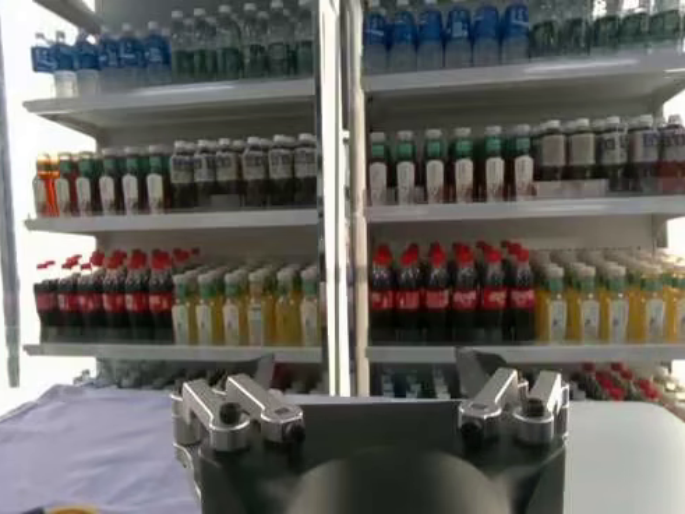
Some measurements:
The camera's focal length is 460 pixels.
Need depth of the surface at (300, 386) from the camera. Report lengths in m. Number only.
Answer: 1.34
Is the gap between the camera and the surface at (144, 415) smaller than 1.1 metres?
Answer: Yes
Estimate how far from the lens the surface at (134, 345) is. Report lengths in m. Number only.
Answer: 1.28
Is the gap between the camera and the surface at (232, 176) smaller than 0.6 metres?
Answer: No
